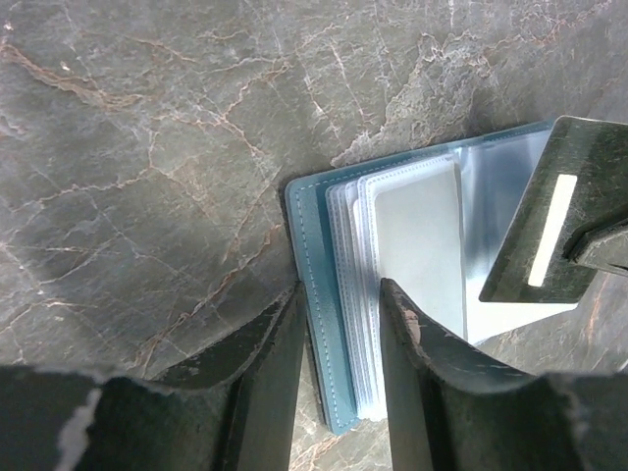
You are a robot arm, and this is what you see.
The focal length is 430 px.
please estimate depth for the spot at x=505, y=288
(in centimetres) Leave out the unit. 18.1
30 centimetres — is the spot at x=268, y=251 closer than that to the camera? yep
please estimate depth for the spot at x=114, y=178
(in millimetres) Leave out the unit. 117
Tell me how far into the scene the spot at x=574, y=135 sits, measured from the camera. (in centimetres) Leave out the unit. 14.3
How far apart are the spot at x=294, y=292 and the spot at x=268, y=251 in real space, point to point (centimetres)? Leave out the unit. 2.1
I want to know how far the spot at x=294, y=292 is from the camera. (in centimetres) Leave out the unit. 13.0
